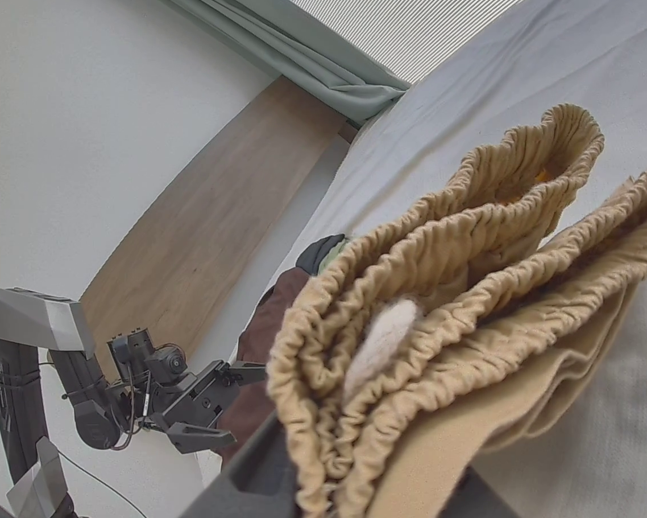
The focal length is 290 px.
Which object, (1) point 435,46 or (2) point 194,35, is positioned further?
(2) point 194,35

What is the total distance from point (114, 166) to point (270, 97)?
27.83 inches

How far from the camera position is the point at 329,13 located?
37.91 inches

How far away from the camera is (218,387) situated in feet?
1.044

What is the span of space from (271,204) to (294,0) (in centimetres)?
87.6

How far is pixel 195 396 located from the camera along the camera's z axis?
291mm

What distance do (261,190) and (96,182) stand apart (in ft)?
1.970

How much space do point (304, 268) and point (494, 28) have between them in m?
0.876

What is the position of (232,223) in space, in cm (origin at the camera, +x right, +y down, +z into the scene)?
(-32.1, -12.1, 101.5)

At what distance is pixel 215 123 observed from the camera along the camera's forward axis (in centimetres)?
108.8

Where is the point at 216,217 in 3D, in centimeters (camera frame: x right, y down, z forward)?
(-37.5, -14.1, 99.5)

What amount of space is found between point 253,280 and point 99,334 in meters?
0.528

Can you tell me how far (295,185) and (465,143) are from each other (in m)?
0.808

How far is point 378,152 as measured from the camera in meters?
0.832

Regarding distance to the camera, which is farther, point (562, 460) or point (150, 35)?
point (150, 35)

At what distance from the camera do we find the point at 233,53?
1182mm

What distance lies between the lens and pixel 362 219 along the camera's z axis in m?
0.622

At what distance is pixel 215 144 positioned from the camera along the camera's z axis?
104.4cm

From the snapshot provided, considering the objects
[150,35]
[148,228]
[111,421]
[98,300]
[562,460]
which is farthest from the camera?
[150,35]

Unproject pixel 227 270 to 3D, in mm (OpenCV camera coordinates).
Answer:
(-322, 40, 974)

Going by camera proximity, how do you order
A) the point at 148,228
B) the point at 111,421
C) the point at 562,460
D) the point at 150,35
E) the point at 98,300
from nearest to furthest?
the point at 562,460, the point at 111,421, the point at 98,300, the point at 148,228, the point at 150,35

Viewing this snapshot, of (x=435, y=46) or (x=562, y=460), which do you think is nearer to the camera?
(x=562, y=460)

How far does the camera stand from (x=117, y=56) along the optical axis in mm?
946
